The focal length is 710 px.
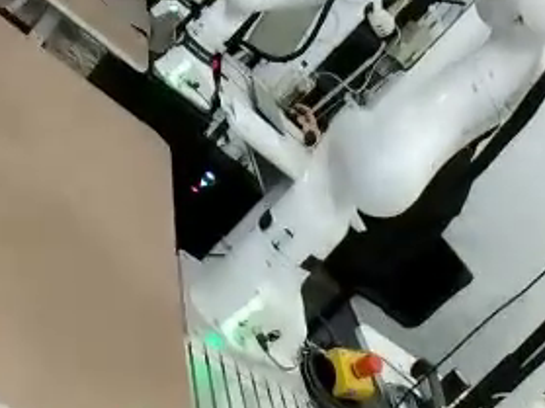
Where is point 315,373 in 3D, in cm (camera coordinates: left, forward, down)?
(-6.8, 113.3, 27.8)

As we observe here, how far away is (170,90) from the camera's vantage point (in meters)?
2.055

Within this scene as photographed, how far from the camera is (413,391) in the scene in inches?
48.74

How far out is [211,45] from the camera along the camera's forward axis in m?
2.074

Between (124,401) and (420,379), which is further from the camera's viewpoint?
(420,379)

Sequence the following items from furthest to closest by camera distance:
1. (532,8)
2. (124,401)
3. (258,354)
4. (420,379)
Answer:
1. (420,379)
2. (258,354)
3. (532,8)
4. (124,401)

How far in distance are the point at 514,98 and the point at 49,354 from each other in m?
0.716

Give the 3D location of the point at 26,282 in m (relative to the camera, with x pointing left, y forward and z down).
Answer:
(0.204, 0.559, 0.062)

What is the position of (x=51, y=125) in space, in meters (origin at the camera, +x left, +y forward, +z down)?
(0.274, 0.845, -0.097)

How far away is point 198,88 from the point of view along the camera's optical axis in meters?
2.104

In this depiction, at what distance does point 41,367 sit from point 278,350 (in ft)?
2.026

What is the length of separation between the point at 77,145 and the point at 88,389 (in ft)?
1.377

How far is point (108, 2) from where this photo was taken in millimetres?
2207

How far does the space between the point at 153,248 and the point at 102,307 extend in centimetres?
17.7

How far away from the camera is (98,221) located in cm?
74.3

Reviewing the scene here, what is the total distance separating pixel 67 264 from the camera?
0.629 meters

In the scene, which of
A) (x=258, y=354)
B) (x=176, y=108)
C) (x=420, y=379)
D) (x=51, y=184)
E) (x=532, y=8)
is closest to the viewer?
(x=51, y=184)

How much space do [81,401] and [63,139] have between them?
0.428 meters

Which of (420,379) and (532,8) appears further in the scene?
(420,379)

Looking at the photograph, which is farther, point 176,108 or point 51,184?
point 176,108

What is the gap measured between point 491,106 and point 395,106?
135 millimetres

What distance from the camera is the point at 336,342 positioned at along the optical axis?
4.090 feet

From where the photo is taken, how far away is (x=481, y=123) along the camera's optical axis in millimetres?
953
